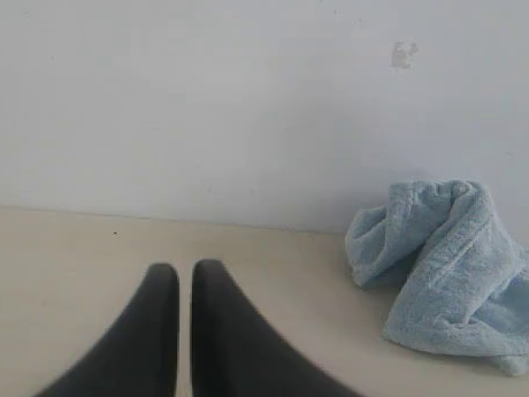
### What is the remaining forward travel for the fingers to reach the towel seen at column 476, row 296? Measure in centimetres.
31.5

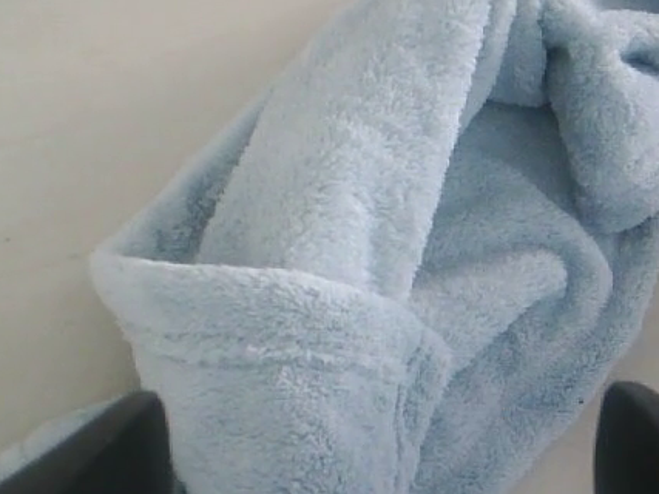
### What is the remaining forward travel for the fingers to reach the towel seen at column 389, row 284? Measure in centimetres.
10.9

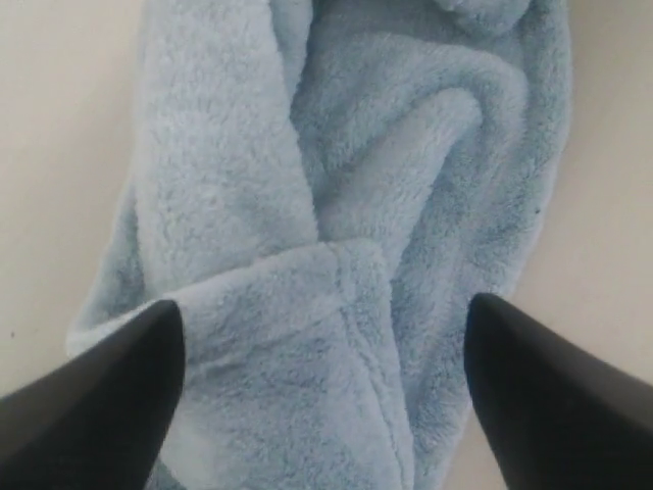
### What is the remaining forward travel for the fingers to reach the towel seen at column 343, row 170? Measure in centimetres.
9.3

